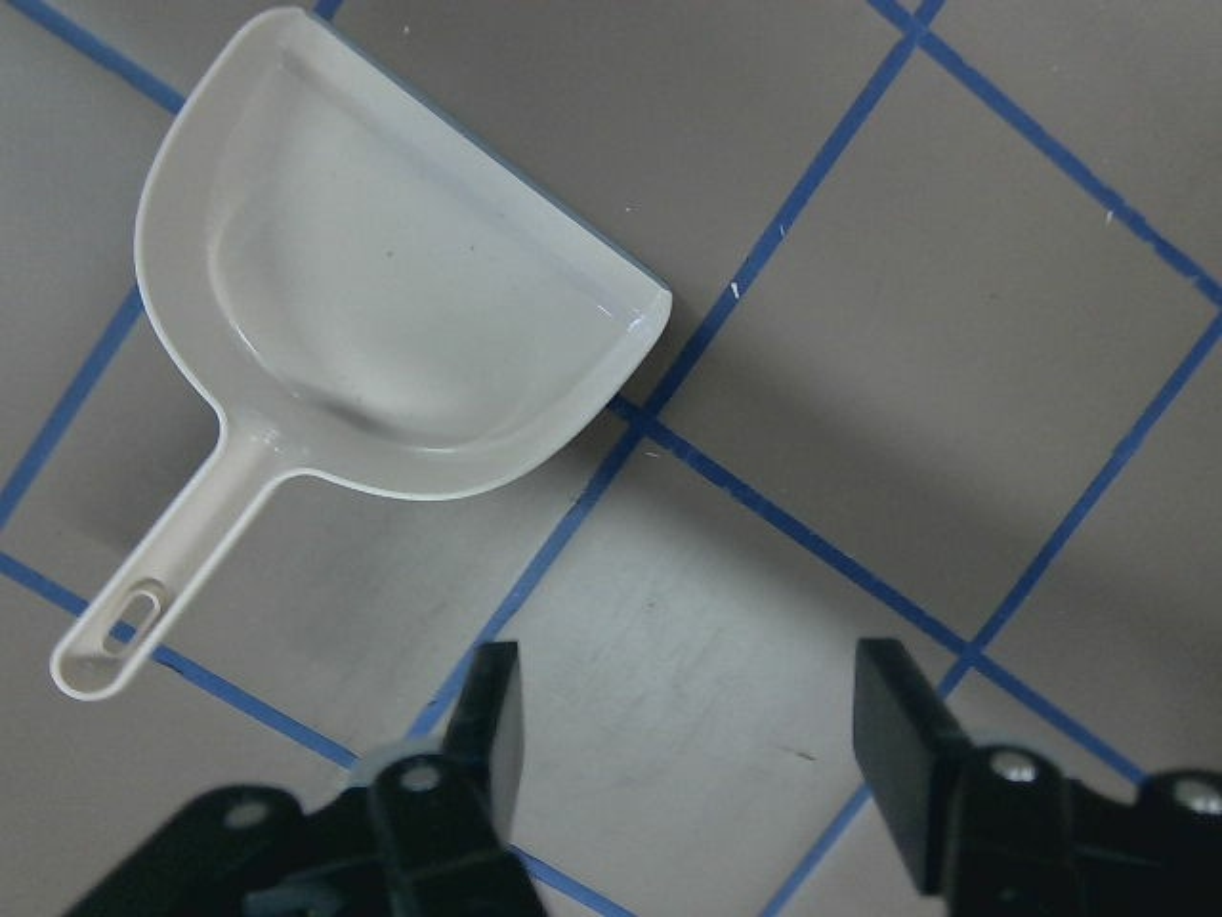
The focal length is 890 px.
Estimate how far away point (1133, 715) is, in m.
0.52
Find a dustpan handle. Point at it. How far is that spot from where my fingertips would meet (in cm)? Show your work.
Where the fingertips would meet: pixel (691, 674), depth ≈ 15.9 cm
Dustpan handle: pixel (111, 639), depth ≈ 40.5 cm
Forward = object depth − fingertip depth = 40.5 − 15.9 = 24.6 cm
Right of the fingertips ≈ -24.6 cm
Down from the fingertips ≈ 4.4 cm
Distance = √(forward² + right² + down²) = √(24.6² + (-24.6)² + 4.4²) = 35.1 cm
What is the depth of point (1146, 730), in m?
0.53
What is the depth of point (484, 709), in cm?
12.2
